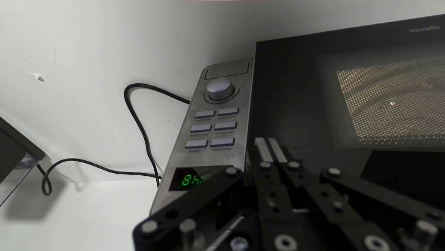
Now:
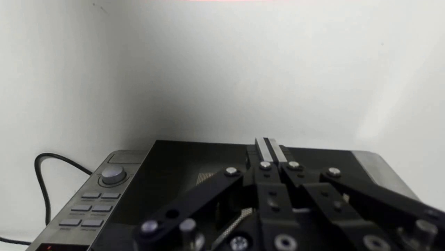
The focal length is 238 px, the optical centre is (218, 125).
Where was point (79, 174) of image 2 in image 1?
[173, 102]
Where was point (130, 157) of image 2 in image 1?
[230, 68]
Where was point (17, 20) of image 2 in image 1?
out of view
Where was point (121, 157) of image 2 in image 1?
[219, 71]
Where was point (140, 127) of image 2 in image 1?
[234, 30]
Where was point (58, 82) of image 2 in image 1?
out of view
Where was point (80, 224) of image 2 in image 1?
[209, 145]
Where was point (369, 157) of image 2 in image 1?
out of view
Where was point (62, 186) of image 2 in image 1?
[156, 117]
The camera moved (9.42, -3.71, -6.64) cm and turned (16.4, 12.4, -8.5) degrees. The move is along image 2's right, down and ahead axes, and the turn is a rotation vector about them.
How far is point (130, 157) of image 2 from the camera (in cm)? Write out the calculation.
Same point in image 1: (230, 68)
Lens distortion: small
With the camera's turn undone = (230, 68) rotated by (-16.4, -12.4, 8.5) degrees = (181, 136)
Disparity in x = 181 − 130 = 51 px
Pixels from centre = 181 − 218 = -37 px
Depth = (focal length × move right − pixels from centre × move ahead) ÷ disparity = (238 × 9.42 − (-37) × (-6.64)) ÷ 51 = (2241.96 − 245.68) ÷ 51 = 1996.28 ÷ 51 = 39.1 cm
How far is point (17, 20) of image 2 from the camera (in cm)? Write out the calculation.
Same point in image 1: out of view, so can't triangulate
Depth by eye ≈ 34.4 cm
